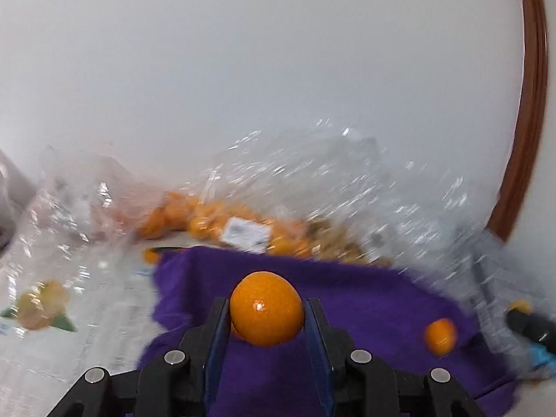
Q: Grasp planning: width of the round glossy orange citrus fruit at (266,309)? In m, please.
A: 0.031 m
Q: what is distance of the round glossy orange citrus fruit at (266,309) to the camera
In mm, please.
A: The depth is 109 mm.
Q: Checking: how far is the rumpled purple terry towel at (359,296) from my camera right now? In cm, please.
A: It's about 30.3 cm away.
